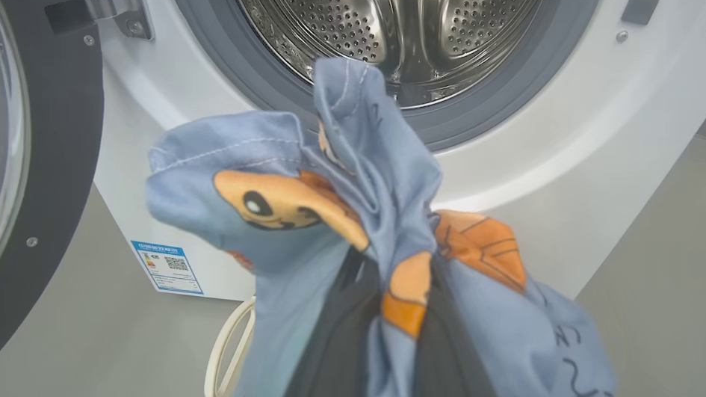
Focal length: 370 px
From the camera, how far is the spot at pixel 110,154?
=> 37.6 centimeters
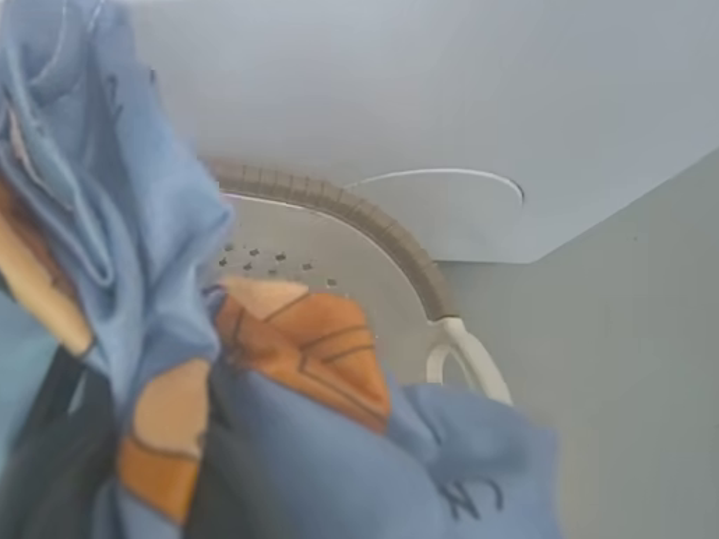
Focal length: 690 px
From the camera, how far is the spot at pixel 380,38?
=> 20.9 centimeters
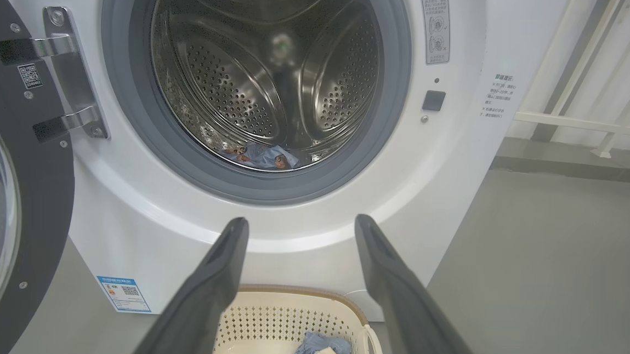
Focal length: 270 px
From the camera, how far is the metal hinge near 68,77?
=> 25.2 centimeters
